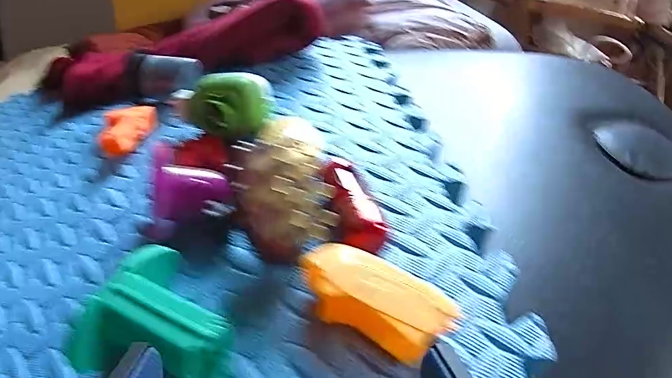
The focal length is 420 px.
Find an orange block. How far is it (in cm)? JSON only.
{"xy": [377, 303], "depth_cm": 17.0}
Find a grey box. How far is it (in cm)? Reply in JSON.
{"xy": [164, 73], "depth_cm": 36.0}
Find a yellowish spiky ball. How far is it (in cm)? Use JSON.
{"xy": [286, 181], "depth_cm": 19.7}
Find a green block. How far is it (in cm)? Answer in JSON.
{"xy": [151, 310], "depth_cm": 16.5}
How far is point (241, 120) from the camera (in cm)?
28.9
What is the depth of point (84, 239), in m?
0.253
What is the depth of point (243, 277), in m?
0.220
